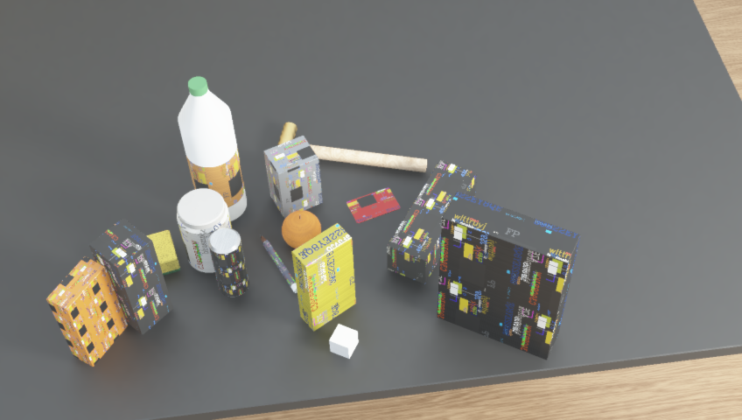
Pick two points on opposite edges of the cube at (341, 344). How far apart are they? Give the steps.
True size ~ 4.6 cm
Edge pixels: (337, 353), (350, 328)
Apparent size = sqrt((350 - 337)**2 + (353 - 328)**2) = 28 px
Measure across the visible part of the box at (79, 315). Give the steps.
True size ~ 10.0 cm
Edge pixels: (59, 325), (116, 298)
Apparent size = sqrt((116 - 59)**2 + (325 - 298)**2) = 63 px
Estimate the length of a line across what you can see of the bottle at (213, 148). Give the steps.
True size ~ 8.5 cm
Edge pixels: (186, 154), (236, 144)
Apparent size = sqrt((236 - 186)**2 + (154 - 144)**2) = 51 px
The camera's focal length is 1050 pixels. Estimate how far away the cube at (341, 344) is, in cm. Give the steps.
Depth = focal length * true size / apparent size = 1050 * 4.6 / 28 = 172.5 cm
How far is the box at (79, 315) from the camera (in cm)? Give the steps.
Depth = focal length * true size / apparent size = 1050 * 10.0 / 63 = 166.7 cm
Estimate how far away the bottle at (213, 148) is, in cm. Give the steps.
Depth = focal length * true size / apparent size = 1050 * 8.5 / 51 = 175.0 cm
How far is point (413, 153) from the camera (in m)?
1.988
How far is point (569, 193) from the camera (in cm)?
191.9
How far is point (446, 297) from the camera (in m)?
1.702
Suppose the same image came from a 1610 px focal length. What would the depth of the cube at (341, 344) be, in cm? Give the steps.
Depth = focal length * true size / apparent size = 1610 * 4.6 / 28 = 264.5 cm
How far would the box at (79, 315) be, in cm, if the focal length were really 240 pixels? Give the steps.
Depth = focal length * true size / apparent size = 240 * 10.0 / 63 = 38.1 cm
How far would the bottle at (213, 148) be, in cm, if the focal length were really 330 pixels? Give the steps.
Depth = focal length * true size / apparent size = 330 * 8.5 / 51 = 55.0 cm
